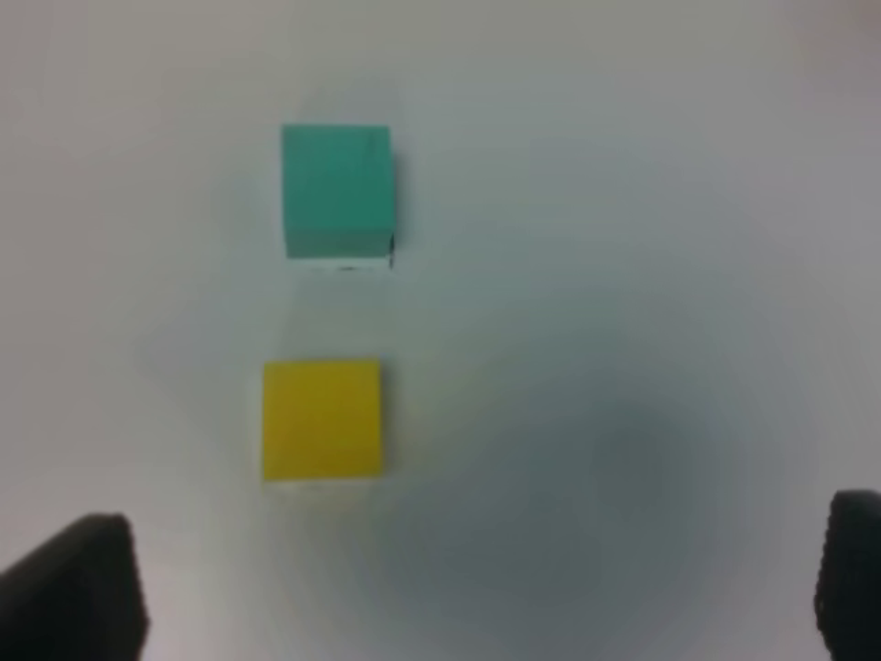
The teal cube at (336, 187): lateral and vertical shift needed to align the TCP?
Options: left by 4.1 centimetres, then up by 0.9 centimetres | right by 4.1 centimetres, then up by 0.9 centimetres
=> left by 4.1 centimetres, then up by 0.9 centimetres
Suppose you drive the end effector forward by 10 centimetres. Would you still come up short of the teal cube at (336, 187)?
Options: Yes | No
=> Yes
